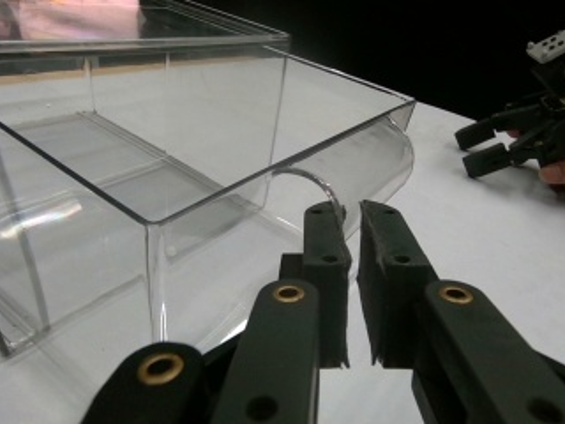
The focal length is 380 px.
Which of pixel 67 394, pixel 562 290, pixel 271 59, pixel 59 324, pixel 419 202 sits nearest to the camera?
pixel 67 394

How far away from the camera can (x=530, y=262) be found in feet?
0.878

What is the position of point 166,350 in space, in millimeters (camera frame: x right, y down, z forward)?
(-17, 21, 59)

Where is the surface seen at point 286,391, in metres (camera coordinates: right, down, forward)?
(0.001, 0.023, 0.050)

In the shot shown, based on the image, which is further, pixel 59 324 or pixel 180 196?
pixel 180 196

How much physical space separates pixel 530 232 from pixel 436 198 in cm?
8.1

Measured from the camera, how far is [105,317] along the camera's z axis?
0.178 meters

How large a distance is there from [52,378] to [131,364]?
0.122 metres

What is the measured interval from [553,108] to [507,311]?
237mm

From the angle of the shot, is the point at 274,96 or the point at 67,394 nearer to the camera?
the point at 67,394

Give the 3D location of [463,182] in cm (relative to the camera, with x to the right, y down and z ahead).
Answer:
(17.8, -2.9, 36.4)

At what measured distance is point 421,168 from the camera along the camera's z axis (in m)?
0.372

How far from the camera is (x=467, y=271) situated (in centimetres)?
24.7

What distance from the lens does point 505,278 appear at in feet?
0.809

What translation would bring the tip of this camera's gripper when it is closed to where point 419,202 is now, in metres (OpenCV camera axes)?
(0.097, -0.016, 0.201)

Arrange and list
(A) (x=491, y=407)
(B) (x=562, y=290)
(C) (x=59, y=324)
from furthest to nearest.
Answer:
(B) (x=562, y=290), (C) (x=59, y=324), (A) (x=491, y=407)

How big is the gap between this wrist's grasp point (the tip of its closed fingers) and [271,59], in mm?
129

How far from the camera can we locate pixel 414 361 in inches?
3.04

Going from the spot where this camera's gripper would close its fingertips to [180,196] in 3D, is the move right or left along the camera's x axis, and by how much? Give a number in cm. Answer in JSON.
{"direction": "left", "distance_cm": 8.5}

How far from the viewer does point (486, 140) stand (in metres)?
0.420

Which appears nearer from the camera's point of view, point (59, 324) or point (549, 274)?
point (59, 324)

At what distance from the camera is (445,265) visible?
0.813 ft

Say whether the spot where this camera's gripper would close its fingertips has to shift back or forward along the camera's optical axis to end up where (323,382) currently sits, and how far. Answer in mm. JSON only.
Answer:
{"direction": "forward", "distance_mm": 54}

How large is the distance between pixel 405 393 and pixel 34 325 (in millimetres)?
162

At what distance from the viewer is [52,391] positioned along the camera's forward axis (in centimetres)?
14.8

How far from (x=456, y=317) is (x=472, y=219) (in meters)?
0.275

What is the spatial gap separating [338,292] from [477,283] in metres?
0.199
